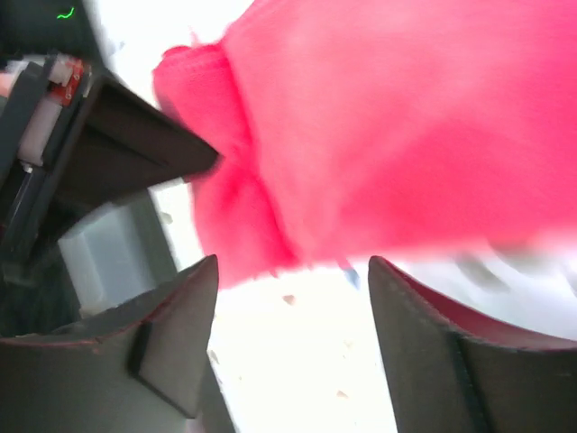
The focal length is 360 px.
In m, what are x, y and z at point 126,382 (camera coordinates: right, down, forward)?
(-0.033, 0.032, 0.069)

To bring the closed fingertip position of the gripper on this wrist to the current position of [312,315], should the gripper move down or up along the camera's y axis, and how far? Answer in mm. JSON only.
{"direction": "down", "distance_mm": 43}

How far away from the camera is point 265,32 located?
0.186 meters

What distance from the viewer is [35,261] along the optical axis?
0.504ft

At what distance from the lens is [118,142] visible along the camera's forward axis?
177 mm

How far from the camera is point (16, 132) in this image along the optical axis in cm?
14.0

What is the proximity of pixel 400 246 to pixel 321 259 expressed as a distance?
0.051 metres

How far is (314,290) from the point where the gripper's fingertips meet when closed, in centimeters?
8.0

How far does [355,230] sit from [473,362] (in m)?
0.114

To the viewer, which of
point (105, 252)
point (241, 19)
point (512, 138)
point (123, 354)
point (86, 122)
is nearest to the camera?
point (123, 354)

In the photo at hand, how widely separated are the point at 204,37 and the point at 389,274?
20.5cm

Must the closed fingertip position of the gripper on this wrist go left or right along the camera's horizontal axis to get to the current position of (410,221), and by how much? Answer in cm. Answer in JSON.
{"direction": "right", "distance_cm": 5.1}

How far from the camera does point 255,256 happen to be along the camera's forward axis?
21.0 centimetres

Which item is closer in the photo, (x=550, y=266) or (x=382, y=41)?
(x=550, y=266)

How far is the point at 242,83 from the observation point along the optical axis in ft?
0.649

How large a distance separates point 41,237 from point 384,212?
15.7cm

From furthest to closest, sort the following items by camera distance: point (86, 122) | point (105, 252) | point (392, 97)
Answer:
point (105, 252) → point (86, 122) → point (392, 97)

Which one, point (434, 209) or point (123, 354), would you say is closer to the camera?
point (123, 354)

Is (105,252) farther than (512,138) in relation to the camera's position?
Yes

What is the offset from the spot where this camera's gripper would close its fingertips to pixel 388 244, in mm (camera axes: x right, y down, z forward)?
(44, -8, 15)

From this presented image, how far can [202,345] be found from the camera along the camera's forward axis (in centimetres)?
12.2

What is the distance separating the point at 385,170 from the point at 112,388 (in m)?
0.125

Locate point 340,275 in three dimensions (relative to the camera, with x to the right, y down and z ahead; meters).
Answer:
(0.025, 0.031, 0.203)

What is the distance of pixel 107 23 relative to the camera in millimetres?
349

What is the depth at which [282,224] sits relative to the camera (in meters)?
0.207

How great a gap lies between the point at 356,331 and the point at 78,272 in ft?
2.745

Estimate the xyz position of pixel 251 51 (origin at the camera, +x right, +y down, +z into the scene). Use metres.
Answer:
(-0.024, -0.093, 0.193)
